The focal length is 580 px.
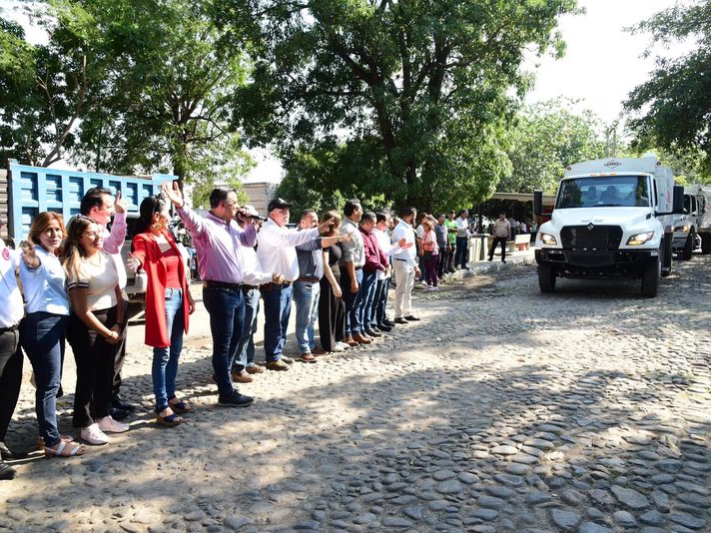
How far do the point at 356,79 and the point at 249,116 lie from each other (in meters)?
3.44

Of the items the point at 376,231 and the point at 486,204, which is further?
the point at 486,204

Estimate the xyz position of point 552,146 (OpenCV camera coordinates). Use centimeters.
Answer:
(1351, -825, 4016)

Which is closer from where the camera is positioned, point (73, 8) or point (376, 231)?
point (376, 231)

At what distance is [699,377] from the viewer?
18.6 ft

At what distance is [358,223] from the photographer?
7904 millimetres

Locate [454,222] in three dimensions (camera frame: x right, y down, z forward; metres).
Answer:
(2.89, -1.29, 17.03)

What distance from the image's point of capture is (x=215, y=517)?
10.2 feet

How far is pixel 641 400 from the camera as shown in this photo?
16.3 feet

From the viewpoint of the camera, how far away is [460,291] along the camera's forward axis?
13.2 m

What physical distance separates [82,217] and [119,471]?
178cm

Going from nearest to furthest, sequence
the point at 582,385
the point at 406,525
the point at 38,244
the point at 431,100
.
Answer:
the point at 406,525
the point at 38,244
the point at 582,385
the point at 431,100

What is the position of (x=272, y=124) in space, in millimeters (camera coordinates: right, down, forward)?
(-2570, -4384, 17935)

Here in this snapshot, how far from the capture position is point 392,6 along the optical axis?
15.9 metres

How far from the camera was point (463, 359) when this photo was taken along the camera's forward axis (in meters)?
6.56

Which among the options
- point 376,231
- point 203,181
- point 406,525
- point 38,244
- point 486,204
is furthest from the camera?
point 486,204

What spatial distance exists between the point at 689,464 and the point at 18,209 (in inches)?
359

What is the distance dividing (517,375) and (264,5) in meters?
14.5

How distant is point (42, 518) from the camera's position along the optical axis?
3.10m

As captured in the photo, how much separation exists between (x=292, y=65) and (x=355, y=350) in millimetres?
11739

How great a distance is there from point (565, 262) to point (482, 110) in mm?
6373

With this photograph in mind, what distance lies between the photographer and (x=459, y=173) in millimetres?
16386
